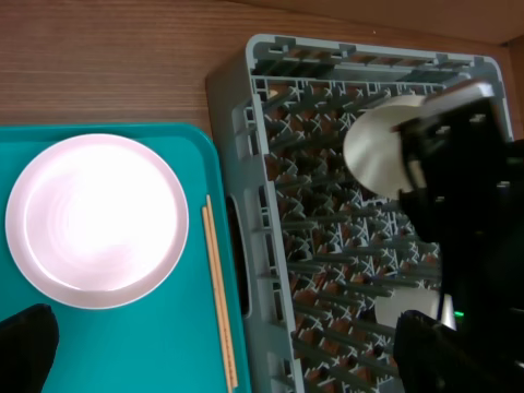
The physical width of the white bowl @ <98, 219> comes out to 19 cm.
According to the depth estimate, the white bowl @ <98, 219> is 39 cm from the camera.
